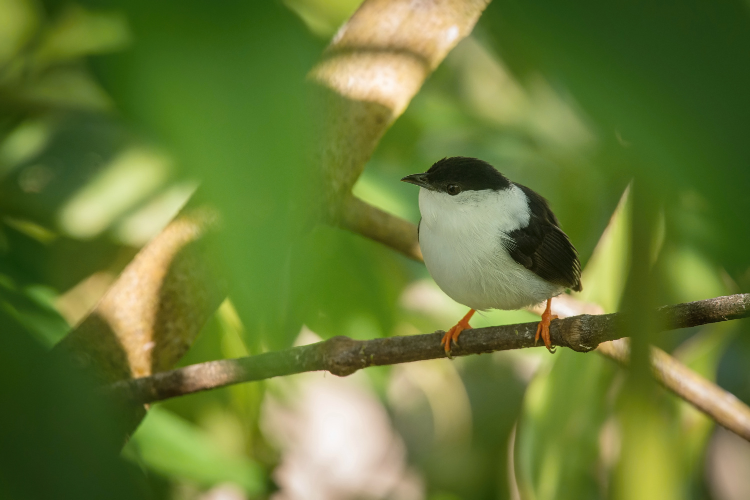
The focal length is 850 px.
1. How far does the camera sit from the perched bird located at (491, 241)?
Around 300 mm
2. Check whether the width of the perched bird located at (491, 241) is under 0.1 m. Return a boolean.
True
